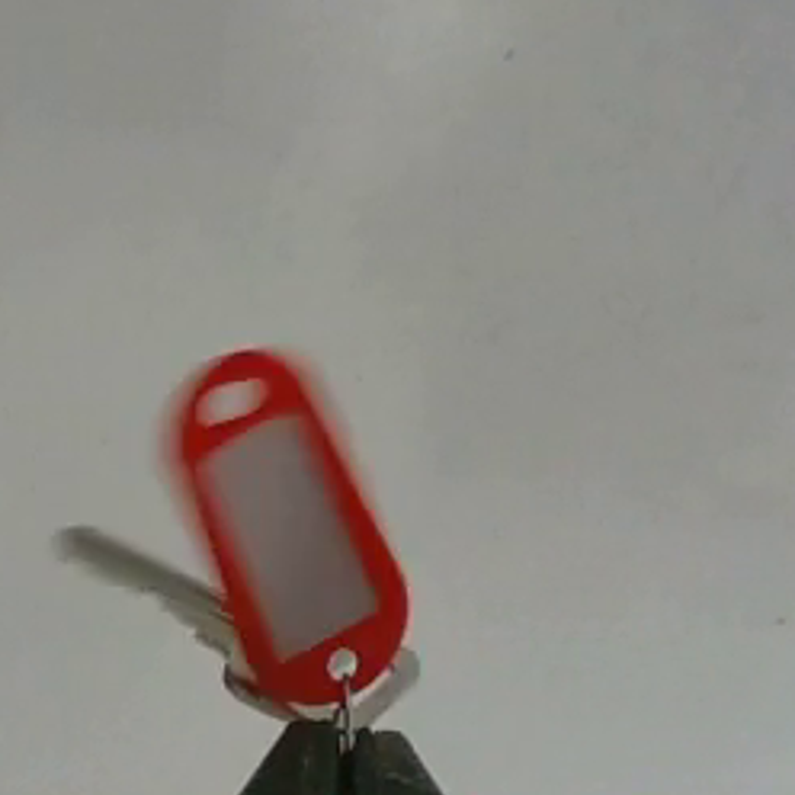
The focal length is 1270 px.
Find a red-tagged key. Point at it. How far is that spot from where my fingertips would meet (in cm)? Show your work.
Where the fingertips would meet: at (343, 741), depth ~ 14.9 cm
Red-tagged key: at (306, 569), depth ~ 15.3 cm
Ahead = object depth - fingertip depth = 15.3 - 14.9 = 0.4 cm
Right of the fingertips ~ -0.5 cm
Down from the fingertips ~ -2.0 cm
Straight-line distance = sqrt(ahead**2 + right**2 + down**2) = sqrt(0.4**2 + (-0.5)**2 + (-2.0)**2) = 2.1 cm
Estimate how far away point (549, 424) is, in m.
0.301
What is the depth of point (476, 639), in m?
0.372
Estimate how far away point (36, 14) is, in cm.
22.3
